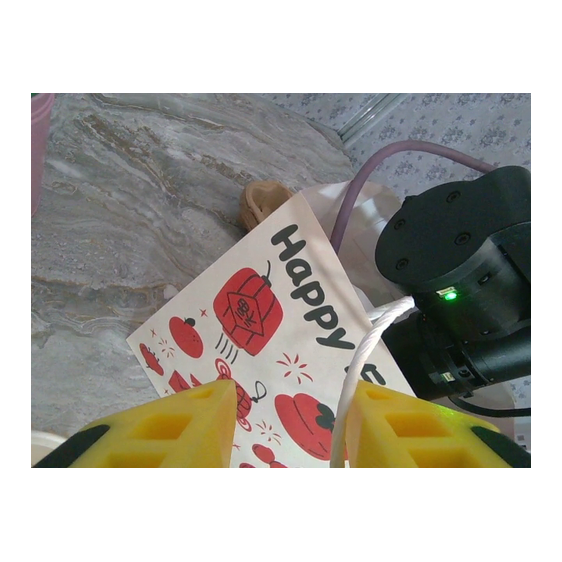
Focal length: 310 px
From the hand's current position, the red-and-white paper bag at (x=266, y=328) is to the left.
